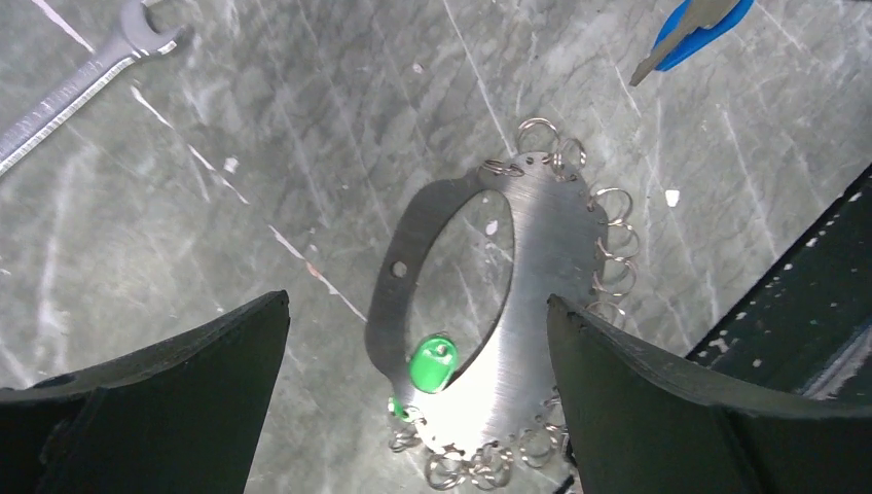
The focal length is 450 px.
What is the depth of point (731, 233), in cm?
25.6
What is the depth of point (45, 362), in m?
0.227
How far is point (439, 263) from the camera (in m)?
0.242
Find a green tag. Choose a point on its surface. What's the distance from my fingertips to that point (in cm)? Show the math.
Where the fingertips would meet: at (416, 302), depth ~ 14.9 cm
Green tag: at (434, 357), depth ~ 24.2 cm
Forward = object depth - fingertip depth = 24.2 - 14.9 = 9.3 cm
Right of the fingertips ~ 0.6 cm
Down from the fingertips ~ 4.1 cm
Distance = sqrt(forward**2 + right**2 + down**2) = sqrt(9.3**2 + 0.6**2 + 4.1**2) = 10.2 cm
